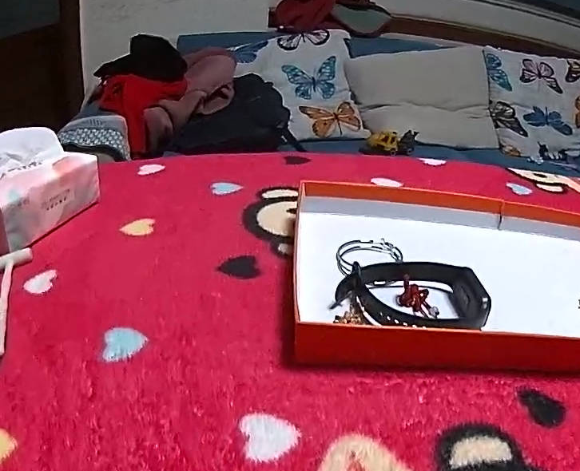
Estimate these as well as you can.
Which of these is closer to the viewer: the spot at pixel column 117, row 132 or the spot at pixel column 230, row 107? The spot at pixel column 117, row 132
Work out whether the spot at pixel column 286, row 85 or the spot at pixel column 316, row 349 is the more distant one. The spot at pixel column 286, row 85
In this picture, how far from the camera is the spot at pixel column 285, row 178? 0.52 m
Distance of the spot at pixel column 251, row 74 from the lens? 1.67 m
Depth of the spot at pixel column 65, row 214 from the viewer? 0.44 m
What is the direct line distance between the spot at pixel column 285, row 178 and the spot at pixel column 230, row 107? 1.14 m
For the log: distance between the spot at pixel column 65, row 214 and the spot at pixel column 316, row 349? 0.31 m
